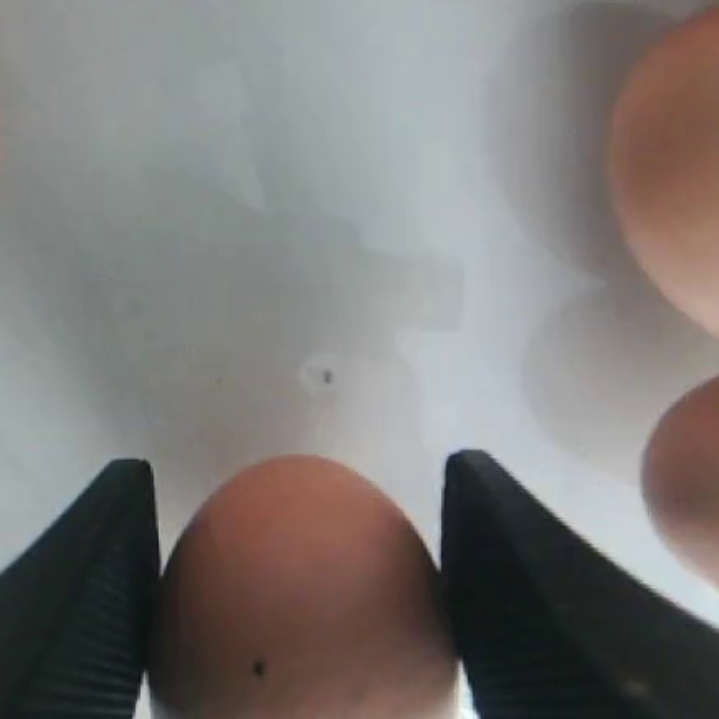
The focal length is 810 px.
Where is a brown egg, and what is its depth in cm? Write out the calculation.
Position in the image: (301, 610)
Edges: (162, 587), (438, 587)
Size in pixels = 438 - 162 = 276 px
Physical size ≈ 3.5 cm
Distance = focal length * physical size / size in pixels = 810 * 3.5 / 276 = 10.3 cm
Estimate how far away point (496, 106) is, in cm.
12.5
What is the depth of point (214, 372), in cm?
13.0
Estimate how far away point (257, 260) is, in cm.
12.6
